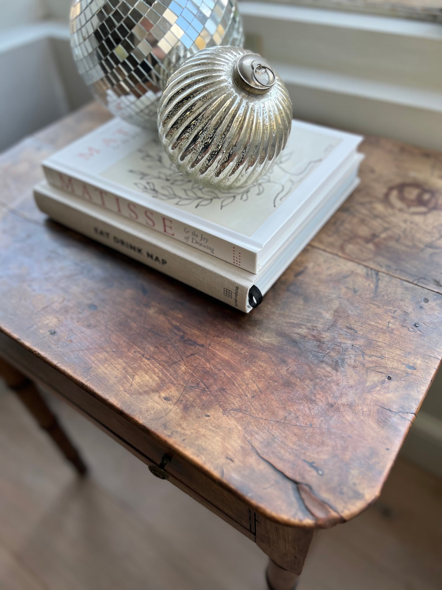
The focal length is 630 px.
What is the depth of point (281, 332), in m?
0.588
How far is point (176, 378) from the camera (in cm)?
55.9
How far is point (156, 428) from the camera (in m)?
0.524
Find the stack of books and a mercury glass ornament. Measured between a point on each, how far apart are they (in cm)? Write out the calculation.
Stack of books: pixel (194, 213), depth ≈ 60.9 cm
Mercury glass ornament: pixel (225, 117), depth ≈ 55.3 cm
Difference in the image plane ≈ 8.3 cm
Depth difference = 60.9 - 55.3 = 5.6 cm
Straight-line distance = sqrt(difference in the image plane^2 + depth difference^2) = sqrt(8.3^2 + 5.6^2) = 10.0 cm
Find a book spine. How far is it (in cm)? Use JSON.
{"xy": [149, 252], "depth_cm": 64.1}
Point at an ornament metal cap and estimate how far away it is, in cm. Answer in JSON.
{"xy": [254, 73], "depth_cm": 54.4}
